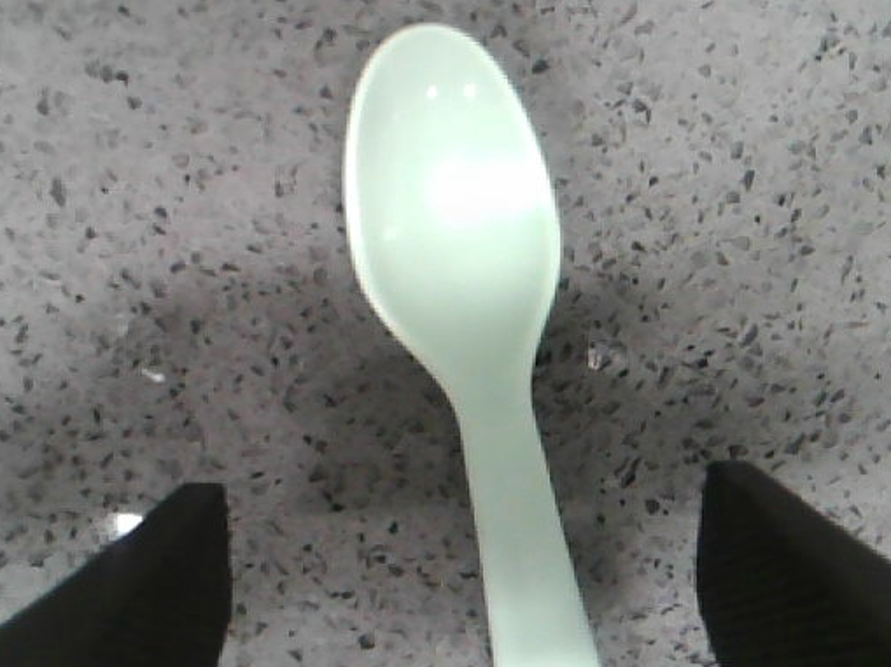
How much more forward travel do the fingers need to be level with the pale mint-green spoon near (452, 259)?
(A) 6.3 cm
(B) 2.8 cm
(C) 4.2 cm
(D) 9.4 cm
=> B
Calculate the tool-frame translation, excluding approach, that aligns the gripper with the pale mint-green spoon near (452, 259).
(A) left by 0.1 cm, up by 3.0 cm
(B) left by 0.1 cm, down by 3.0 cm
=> A
